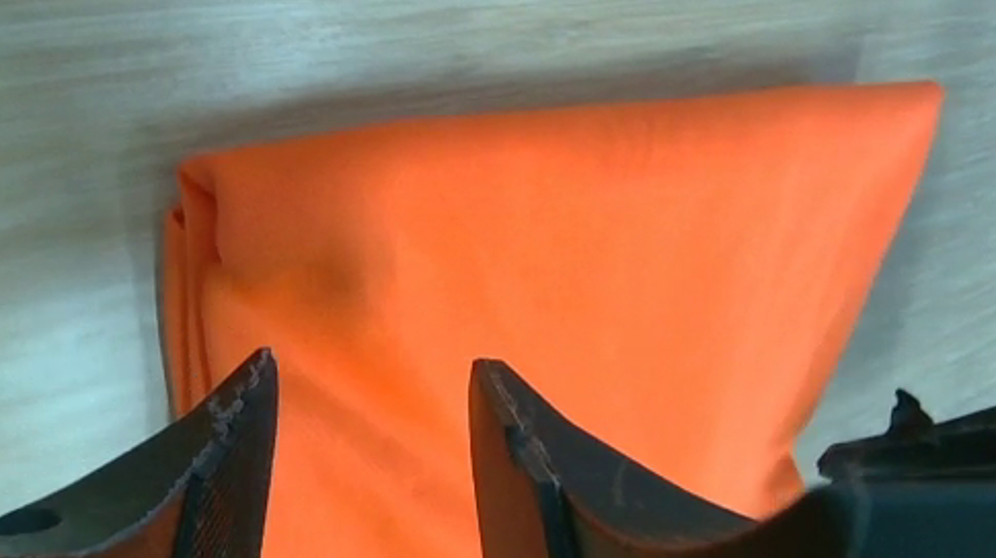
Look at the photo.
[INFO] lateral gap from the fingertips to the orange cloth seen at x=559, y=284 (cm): 4 to the right
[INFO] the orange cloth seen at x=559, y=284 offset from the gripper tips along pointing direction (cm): 5
